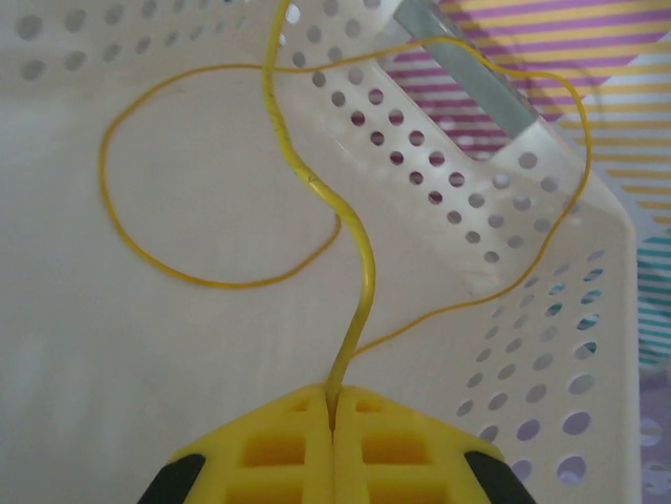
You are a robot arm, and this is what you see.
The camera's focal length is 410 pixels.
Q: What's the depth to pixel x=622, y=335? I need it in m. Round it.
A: 0.14 m.
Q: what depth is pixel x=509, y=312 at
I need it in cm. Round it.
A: 19 cm.
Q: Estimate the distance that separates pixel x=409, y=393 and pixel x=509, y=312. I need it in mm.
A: 61 mm.
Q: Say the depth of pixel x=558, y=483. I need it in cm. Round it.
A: 12 cm.
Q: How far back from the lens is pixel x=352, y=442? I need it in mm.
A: 66 mm.
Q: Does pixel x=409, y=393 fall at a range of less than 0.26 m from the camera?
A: Yes.
